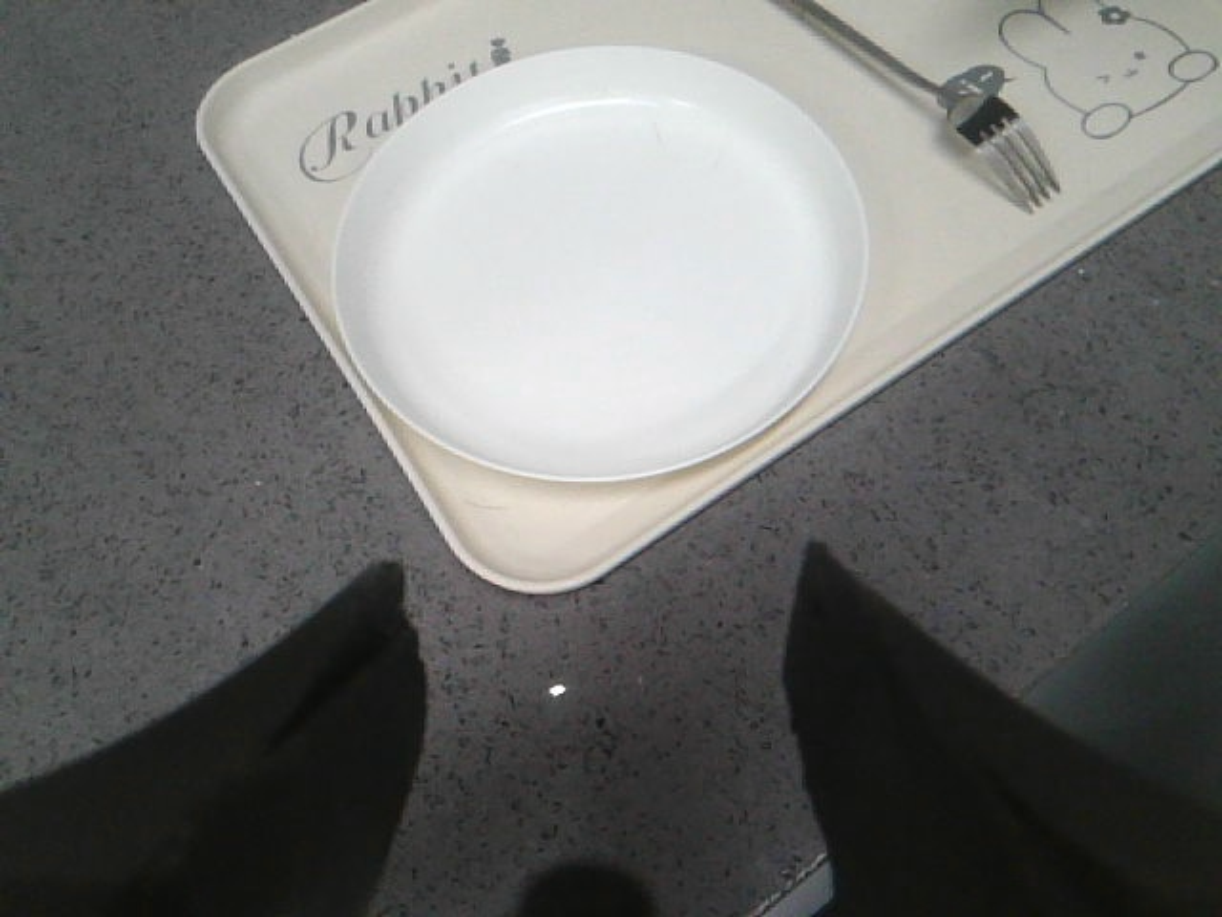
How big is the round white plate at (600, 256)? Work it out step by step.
Actual size ~ 18.0 cm
Edge pixels: (335, 264), (865, 264)
Apparent size = 865 - 335 = 530 px
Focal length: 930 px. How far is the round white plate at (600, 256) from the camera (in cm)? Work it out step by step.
Depth = focal length * actual size / apparent size = 930 * 18.0 / 530 = 31.6 cm
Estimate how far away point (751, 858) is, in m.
0.246
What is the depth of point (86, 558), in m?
0.300
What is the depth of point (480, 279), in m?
0.336
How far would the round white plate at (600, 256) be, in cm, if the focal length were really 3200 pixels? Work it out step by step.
Depth = focal length * actual size / apparent size = 3200 * 18.0 / 530 = 108.7 cm
